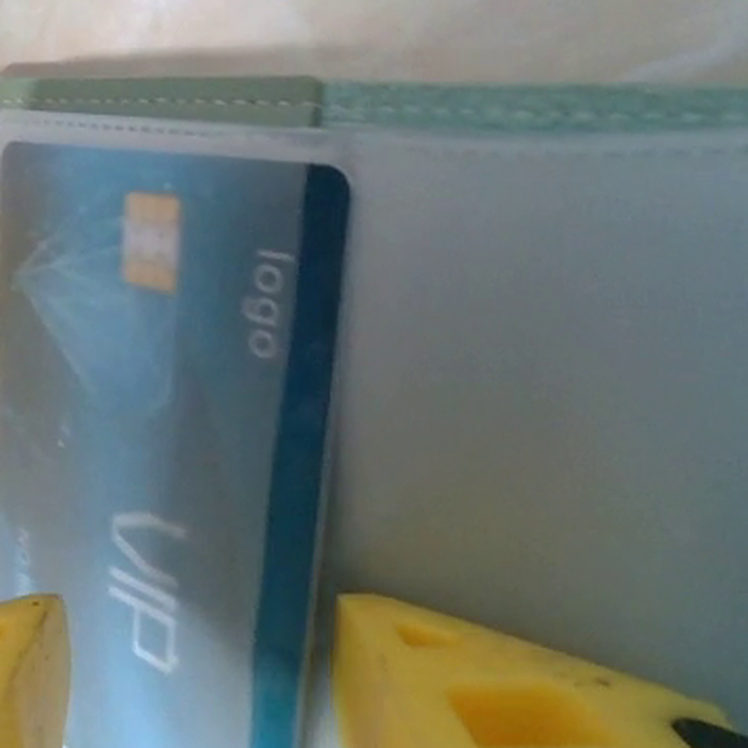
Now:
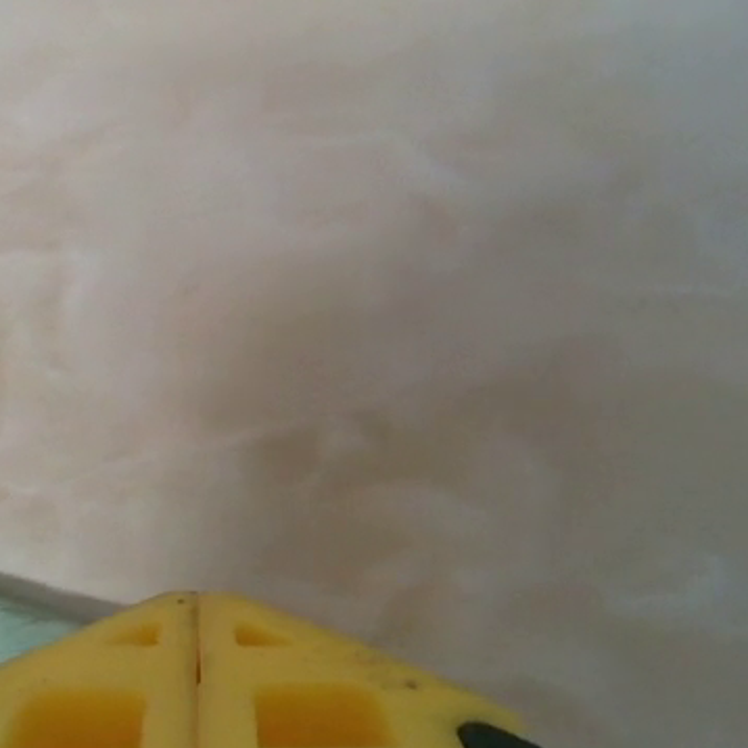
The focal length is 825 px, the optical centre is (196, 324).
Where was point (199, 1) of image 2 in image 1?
out of view
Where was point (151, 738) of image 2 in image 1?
on the gripper
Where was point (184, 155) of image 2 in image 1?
out of view
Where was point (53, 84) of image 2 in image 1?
out of view
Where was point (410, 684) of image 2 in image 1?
on the gripper
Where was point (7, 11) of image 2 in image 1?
out of view
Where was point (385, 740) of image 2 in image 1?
on the gripper
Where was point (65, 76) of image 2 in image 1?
out of view
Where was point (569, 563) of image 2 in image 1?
out of view
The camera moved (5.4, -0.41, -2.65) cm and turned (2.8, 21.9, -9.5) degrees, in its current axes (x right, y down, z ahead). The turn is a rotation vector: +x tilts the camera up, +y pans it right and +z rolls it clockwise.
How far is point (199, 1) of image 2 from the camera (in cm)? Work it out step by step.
In image 1: out of view, so can't triangulate
Estimated depth: about 10.3 cm
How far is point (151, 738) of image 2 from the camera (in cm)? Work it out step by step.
In image 1: it moves with the camera, so can't triangulate
Estimated depth: about 6.2 cm
